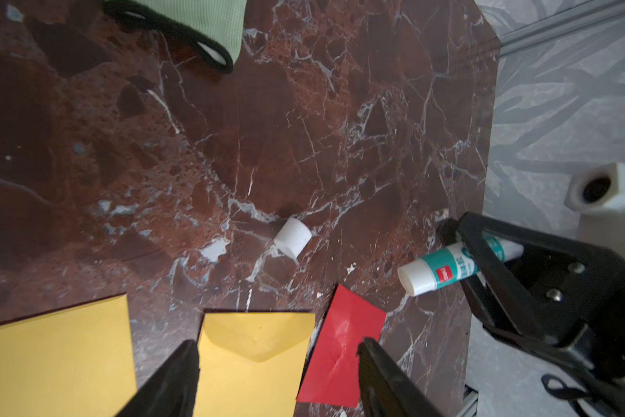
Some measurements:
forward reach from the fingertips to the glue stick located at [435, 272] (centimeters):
7.4
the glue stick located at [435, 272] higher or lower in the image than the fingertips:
higher
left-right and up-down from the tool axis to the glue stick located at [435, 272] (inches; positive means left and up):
-4.4, -1.0
